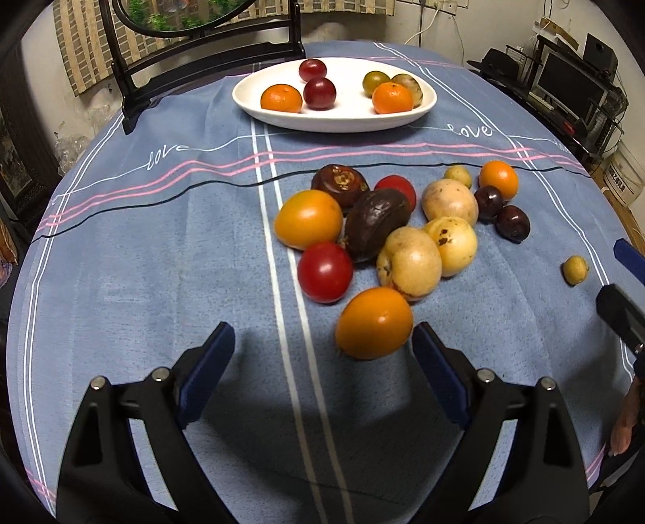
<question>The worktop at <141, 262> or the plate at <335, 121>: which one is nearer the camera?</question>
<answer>worktop</answer>
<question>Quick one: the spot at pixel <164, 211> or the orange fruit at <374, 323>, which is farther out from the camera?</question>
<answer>spot at pixel <164, 211></answer>
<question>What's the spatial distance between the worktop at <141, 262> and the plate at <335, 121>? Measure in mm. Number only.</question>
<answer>197</answer>
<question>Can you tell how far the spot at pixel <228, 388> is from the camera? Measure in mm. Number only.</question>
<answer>112</answer>
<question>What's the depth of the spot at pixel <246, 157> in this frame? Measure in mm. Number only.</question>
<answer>209</answer>
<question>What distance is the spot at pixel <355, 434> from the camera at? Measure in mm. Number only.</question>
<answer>99</answer>
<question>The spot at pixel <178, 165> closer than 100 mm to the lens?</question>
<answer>no</answer>
